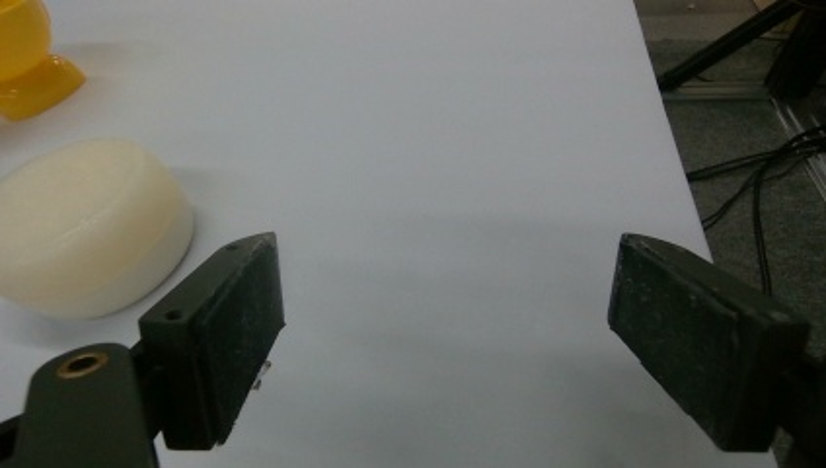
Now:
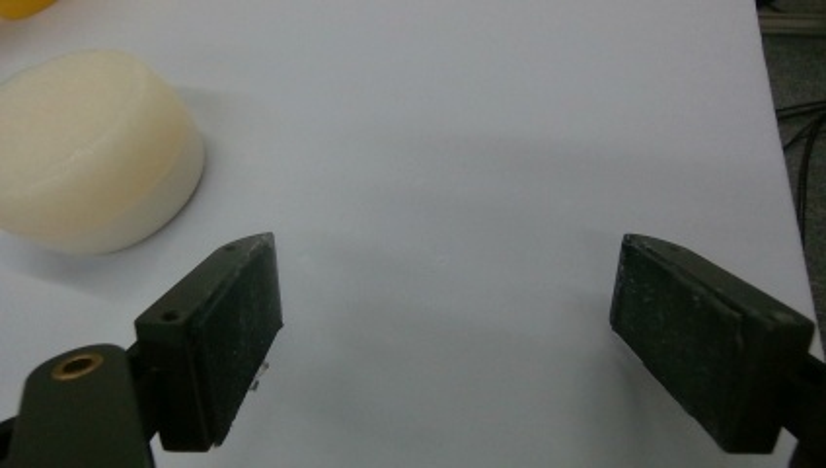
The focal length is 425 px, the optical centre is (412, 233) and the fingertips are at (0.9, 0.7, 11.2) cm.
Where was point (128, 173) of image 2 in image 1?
[126, 239]
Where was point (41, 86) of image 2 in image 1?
[50, 170]
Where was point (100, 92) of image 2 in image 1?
[104, 171]
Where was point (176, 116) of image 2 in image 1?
[170, 189]
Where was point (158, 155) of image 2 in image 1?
[153, 222]
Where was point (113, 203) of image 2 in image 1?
[111, 267]
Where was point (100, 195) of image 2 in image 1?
[99, 260]
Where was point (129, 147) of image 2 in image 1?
[128, 215]
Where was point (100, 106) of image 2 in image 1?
[103, 182]
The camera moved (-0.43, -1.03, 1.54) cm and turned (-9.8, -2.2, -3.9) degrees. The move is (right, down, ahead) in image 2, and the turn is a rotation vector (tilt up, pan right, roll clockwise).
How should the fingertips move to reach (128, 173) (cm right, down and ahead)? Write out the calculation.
In image 1: (126, 239)
Lens distortion: small
Without the rotation = (126, 239) rotated by (9.8, 2.2, 3.9) degrees = (148, 148)
Parallax in y = 148 − 173 = -25 px
Pixels from centre = 148 − 233 = -85 px
Depth = (focal length × move down − pixels from centre × move ahead) ÷ parallax = (425 × (-1.03) − (-85) × 1.54) ÷ (-25) = (-437.75 − (-130.9)) ÷ (-25) = -306.85 ÷ (-25) = 12.3 cm
Right of the camera = (x − centre x) × depth ÷ focal length = (128 − 412) × 12.3 ÷ 425 = -8.2 cm
Down from the camera = (y − centre y) × depth ÷ focal length = (173 − 233) × 12.3 ÷ 425 = -1.7 cm
From the fingertips = (right, down, depth) − fingertips = (-8.2, -1.7, 12.3) − (0.9, 0.7, 11.2) = (-9.1, -2.4, 1.1) cm
Between the fingers? no
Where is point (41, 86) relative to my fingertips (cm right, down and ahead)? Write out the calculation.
In image 1: (50, 170)
Lens distortion: small
Without the rotation = (50, 170) rotated by (9.8, 2.2, 3.9) degrees = (69, 72)
Parallax in x = 69 − 41 = 28 px
Pixels from centre = 69 − 412 = -343 px
Depth = (focal length × move right − pixels from centre × move ahead) ÷ parallax = (425 × (-0.43) − (-343) × 1.54) ÷ 28 = (-182.75 − (-528.22)) ÷ 28 = 345.47 ÷ 28 = 12.3 cm
Right of the camera = (x − centre x) × depth ÷ focal length = (41 − 412) × 12.3 ÷ 425 = -10.7 cm
Down from the camera = (y − centre y) × depth ÷ focal length = (86 − 233) × 12.3 ÷ 425 = -4.3 cm
From the fingertips = (right, down, depth) − fingertips = (-10.7, -4.3, 12.3) − (0.9, 0.7, 11.2) = (-11.6, -5.0, 1.1) cm
Between the fingers? no
